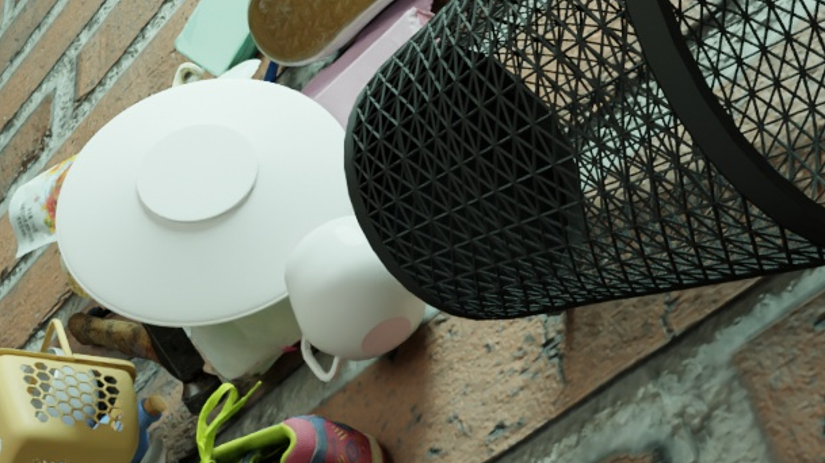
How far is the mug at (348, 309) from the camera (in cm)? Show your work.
Edge pixels: (301, 239), (393, 350)
Actual span across the line of sight ~ 9.6 cm
Span in pixels = sqrt((393 - 301)**2 + (350 - 239)**2) = 144 px
Focal length ~ 1240 px
Distance = focal length * actual span / span in pixels = 1240 * 9.6 / 144 = 82.7 cm
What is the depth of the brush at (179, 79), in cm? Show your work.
Edge pixels: (187, 60), (76, 294)
Actual span across the line of sight ~ 26.1 cm
Span in pixels = sqrt((187 - 76)**2 + (294 - 60)**2) = 259 px
Distance = focal length * actual span / span in pixels = 1240 * 26.1 / 259 = 125.0 cm
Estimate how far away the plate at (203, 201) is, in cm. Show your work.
Edge pixels: (57, 203), (351, 203)
Actual span across the line of sight ~ 21.5 cm
Span in pixels = 351 - 57 = 294 px
Distance = focal length * actual span / span in pixels = 1240 * 21.5 / 294 = 90.7 cm
